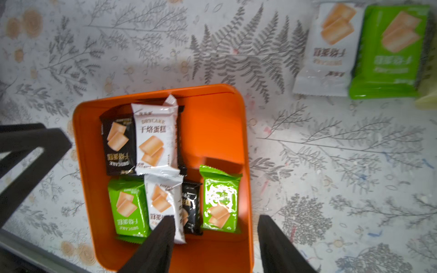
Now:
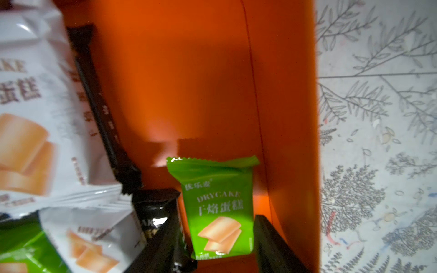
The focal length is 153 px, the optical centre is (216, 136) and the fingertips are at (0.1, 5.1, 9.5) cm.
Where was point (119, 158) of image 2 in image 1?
[180, 160]
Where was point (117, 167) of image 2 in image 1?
[179, 164]
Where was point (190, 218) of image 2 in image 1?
[204, 200]
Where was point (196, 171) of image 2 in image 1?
[211, 174]
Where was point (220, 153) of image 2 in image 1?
[224, 168]
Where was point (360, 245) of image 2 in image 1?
[317, 261]
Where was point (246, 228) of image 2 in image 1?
[232, 214]
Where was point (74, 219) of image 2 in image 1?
[159, 181]
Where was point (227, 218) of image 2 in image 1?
[223, 204]
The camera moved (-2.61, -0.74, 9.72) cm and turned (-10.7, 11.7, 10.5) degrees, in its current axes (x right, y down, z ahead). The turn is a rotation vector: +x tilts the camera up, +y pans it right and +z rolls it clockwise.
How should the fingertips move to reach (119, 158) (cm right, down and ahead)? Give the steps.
Match in image 1: (180, 160)
Lens distortion: small
With the camera's turn undone = (180, 160) rotated by (10.7, -11.7, -10.5) degrees = (149, 141)
Parallax in x = 149 - 119 = 30 px
Pixels from centre = 149 - 216 = -67 px
Depth = (focal length * move right - pixels from centre * move ahead) / parallax = (153 * (-2.61) - (-67) * 9.72) / 30 = (-399.33 - (-651.24)) / 30 = 251.91 / 30 = 8.4 cm
Right of the camera = (x - centre x) * depth / focal length = (119 - 216) * 8.4 / 153 = -5.3 cm
Down from the camera = (y - centre y) * depth / focal length = (158 - 136) * 8.4 / 153 = 1.2 cm
Offset = (right, down, depth) - fingertips = (-5.3, 1.2, 8.4) - (0.1, 5.1, 9.5) = (-5.4, -3.9, -1.1) cm
Would the fingertips close on that exact spot? no
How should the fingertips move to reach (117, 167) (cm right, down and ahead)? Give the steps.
Match in image 1: (179, 164)
Lens distortion: small
With the camera's turn undone = (179, 164) rotated by (10.7, -11.7, -10.5) degrees = (149, 146)
Parallax in x = 149 - 117 = 32 px
Pixels from centre = 149 - 216 = -67 px
Depth = (focal length * move right - pixels from centre * move ahead) / parallax = (153 * (-2.61) - (-67) * 9.72) / 32 = (-399.33 - (-651.24)) / 32 = 251.91 / 32 = 7.9 cm
Right of the camera = (x - centre x) * depth / focal length = (117 - 216) * 7.9 / 153 = -5.1 cm
Down from the camera = (y - centre y) * depth / focal length = (167 - 136) * 7.9 / 153 = 1.6 cm
Offset = (right, down, depth) - fingertips = (-5.1, 1.6, 7.9) - (0.1, 5.1, 9.5) = (-5.2, -3.5, -1.6) cm
Would the fingertips close on that exact spot? no
